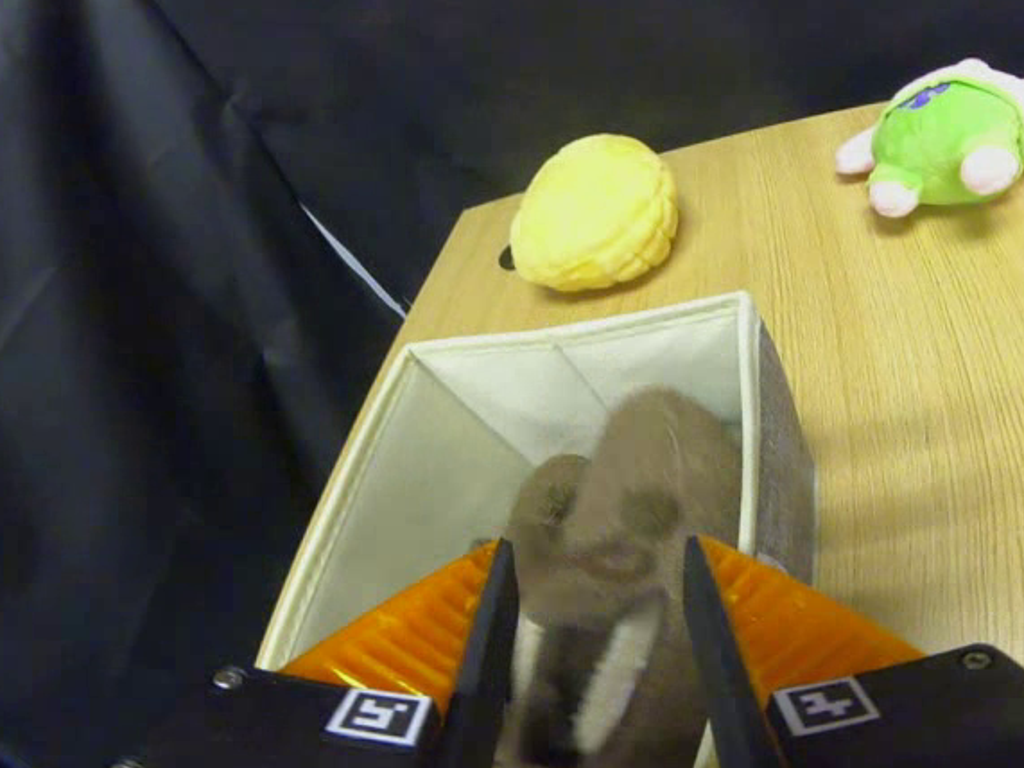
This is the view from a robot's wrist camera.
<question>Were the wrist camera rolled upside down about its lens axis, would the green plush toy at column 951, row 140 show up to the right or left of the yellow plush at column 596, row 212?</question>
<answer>left</answer>
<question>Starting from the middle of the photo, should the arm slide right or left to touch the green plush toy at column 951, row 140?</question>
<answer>right</answer>
